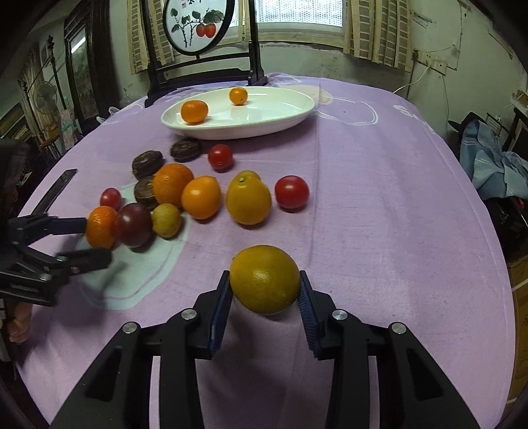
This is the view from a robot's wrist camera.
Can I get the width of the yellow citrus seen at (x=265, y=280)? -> 35 mm
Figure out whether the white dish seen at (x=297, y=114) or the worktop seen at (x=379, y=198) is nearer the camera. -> the worktop
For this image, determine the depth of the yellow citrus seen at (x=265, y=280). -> 94 mm
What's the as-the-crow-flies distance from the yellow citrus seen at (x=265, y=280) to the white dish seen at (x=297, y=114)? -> 219 mm
